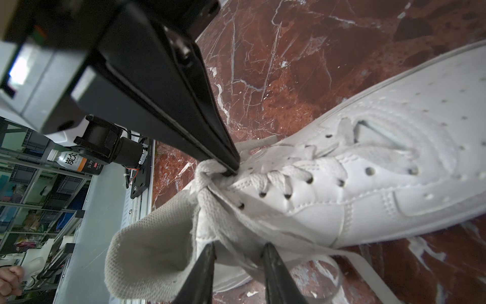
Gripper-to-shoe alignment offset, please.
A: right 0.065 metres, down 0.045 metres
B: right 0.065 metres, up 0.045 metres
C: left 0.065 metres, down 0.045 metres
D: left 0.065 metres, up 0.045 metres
B
